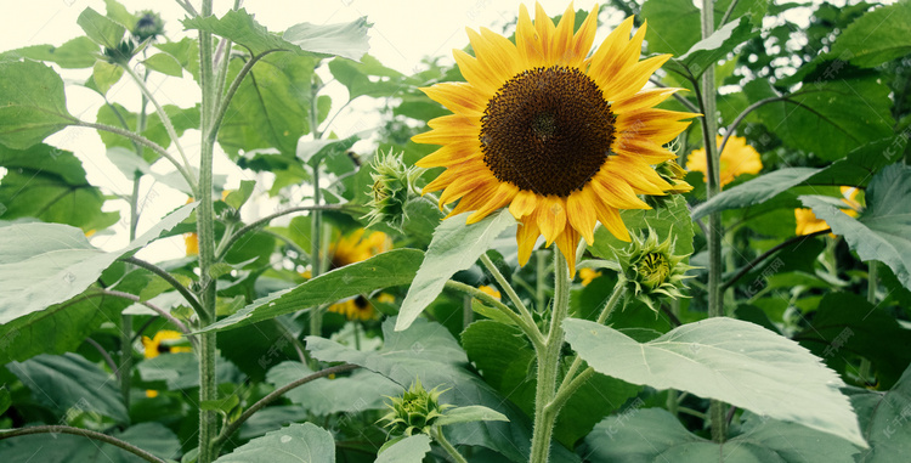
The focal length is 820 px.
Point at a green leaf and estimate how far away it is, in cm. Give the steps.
Location: (724, 368)
Edge pixels: (564, 327), (846, 400)
Apparent size = sqrt((846 - 564)^2 + (400 - 327)^2) = 291 px
Real size: about 17.5 cm
Depth = focal length * real size / apparent size = 820 * 17.5 / 291 = 49.3 cm
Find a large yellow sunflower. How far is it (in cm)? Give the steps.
Location: (729, 159)
Edge pixels: (686, 163), (760, 157)
Apparent size = sqrt((760 - 686)^2 + (163 - 157)^2) = 74 px
Real size: about 12.3 cm
Depth = focal length * real size / apparent size = 820 * 12.3 / 74 = 136.3 cm
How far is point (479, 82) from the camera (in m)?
0.653
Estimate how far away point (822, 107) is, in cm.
101.4
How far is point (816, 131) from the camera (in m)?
1.052
